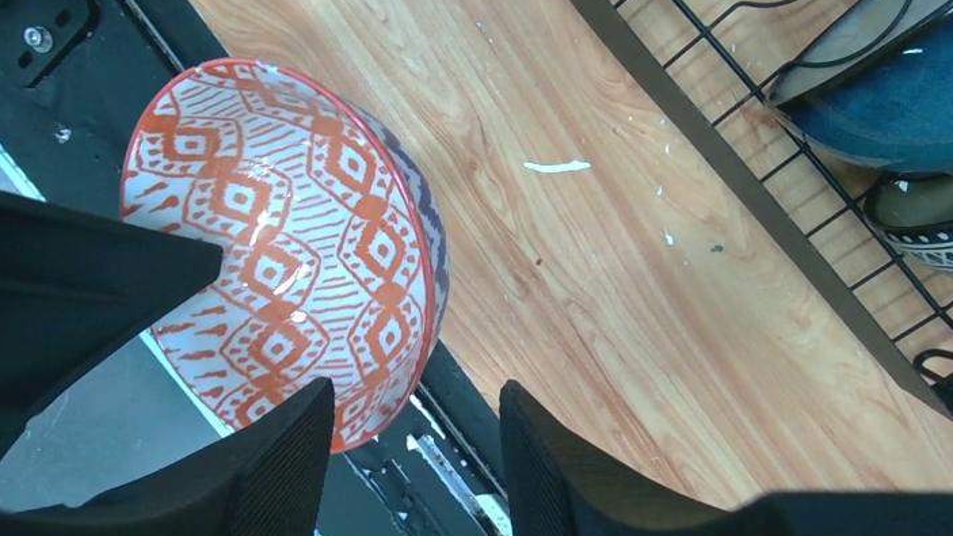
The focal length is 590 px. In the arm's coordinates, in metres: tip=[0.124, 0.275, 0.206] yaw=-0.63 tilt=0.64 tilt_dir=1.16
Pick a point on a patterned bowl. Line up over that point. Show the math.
Patterned bowl: at (269, 174)
Spot straight below the gripper: (481, 269)
Error right in the picture ≈ -0.063 m
Error up in the picture ≈ 0.053 m
Picture right, in the arm's axes = (cos(yaw), sin(yaw)) = (cos(-0.63), sin(-0.63)) = (0.808, -0.589)
Picture up, in the arm's axes = (-sin(yaw), cos(yaw)) = (0.589, 0.808)
Move = error right × picture right + error up × picture up = -0.063 × (0.808, -0.589) + 0.053 × (0.589, 0.808) = (-0.020, 0.080) m
New position = tip + move = (0.124, 0.275) + (-0.020, 0.080) = (0.104, 0.355) m
Distance to move = √((-0.020)² + 0.080²) = 0.082 m
Already lined up (within 0.02 m)? 0.082 ≥ 0.02, so no
